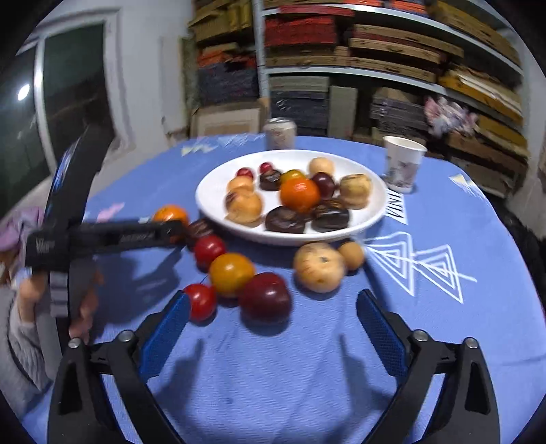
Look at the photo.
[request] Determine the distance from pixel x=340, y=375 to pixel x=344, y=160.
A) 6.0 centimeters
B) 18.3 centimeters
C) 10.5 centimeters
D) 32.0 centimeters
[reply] D) 32.0 centimeters
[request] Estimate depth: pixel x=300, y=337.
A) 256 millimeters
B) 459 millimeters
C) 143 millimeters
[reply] C) 143 millimeters
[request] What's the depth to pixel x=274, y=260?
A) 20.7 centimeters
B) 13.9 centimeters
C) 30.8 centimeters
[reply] A) 20.7 centimeters
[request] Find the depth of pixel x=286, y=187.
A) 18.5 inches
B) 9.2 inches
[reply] B) 9.2 inches
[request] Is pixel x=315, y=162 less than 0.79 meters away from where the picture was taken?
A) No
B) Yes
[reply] B) Yes
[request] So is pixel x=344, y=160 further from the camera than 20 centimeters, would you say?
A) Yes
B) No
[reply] A) Yes
